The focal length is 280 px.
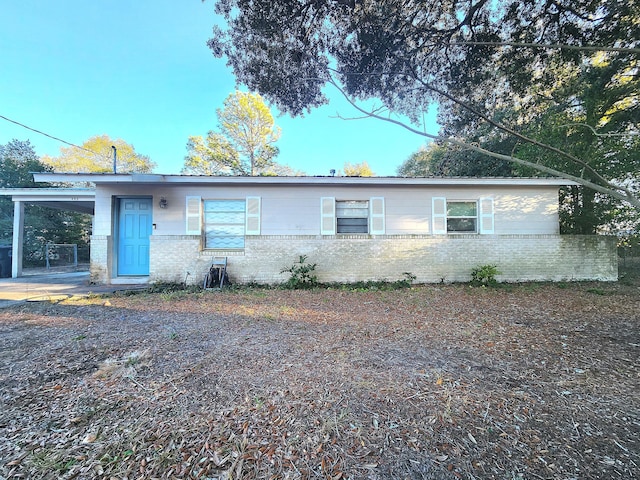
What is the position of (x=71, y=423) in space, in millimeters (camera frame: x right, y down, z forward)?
(-1600, 1182, 1816)

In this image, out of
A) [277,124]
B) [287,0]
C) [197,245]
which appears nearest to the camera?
[287,0]

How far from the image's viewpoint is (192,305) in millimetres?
5367

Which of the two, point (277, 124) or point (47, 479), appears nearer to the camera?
point (47, 479)

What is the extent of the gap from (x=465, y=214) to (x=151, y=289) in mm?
8762

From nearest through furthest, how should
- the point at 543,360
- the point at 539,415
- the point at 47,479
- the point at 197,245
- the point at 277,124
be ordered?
1. the point at 47,479
2. the point at 539,415
3. the point at 543,360
4. the point at 197,245
5. the point at 277,124

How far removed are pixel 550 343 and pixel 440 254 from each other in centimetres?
492

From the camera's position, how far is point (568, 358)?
114 inches

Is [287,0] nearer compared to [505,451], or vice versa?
[505,451]

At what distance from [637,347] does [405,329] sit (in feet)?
8.20

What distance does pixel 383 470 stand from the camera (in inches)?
57.6

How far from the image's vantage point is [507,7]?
547cm

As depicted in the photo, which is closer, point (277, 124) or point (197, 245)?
point (197, 245)

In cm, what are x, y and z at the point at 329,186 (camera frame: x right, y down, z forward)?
(27, -152, 802)

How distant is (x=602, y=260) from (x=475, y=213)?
3.99m

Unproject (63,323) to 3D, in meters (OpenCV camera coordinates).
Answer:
(-3.66, 1.19, 4.02)

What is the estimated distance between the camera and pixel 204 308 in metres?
5.12

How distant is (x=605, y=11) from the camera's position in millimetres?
4980

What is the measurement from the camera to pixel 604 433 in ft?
5.71

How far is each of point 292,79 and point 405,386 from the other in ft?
20.5

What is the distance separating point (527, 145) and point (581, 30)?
4.98m

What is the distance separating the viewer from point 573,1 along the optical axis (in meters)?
5.09

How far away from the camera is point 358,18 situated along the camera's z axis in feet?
18.0
